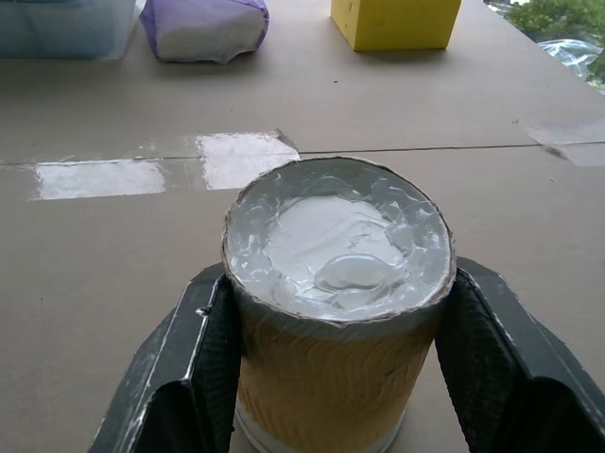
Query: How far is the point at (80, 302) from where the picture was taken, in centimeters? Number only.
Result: 15.3
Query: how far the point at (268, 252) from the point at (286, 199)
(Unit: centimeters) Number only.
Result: 1.8
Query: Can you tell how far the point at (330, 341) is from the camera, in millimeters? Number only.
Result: 72
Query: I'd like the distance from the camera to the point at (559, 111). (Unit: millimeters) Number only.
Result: 275
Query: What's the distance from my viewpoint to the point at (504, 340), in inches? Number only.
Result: 2.5
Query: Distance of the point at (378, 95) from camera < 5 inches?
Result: No
